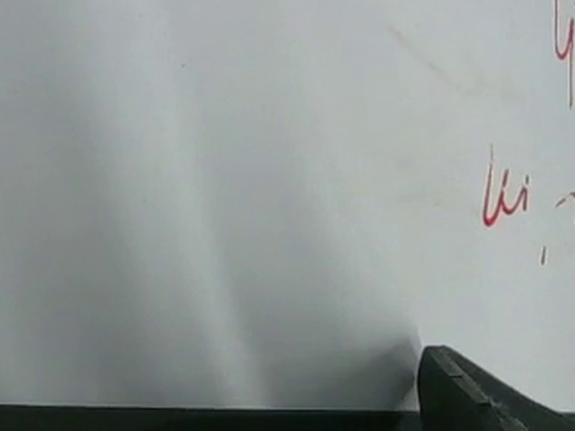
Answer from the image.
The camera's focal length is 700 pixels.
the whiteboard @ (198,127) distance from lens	13cm
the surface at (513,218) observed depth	20cm
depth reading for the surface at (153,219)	12cm
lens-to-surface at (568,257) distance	22cm
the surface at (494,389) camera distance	11cm
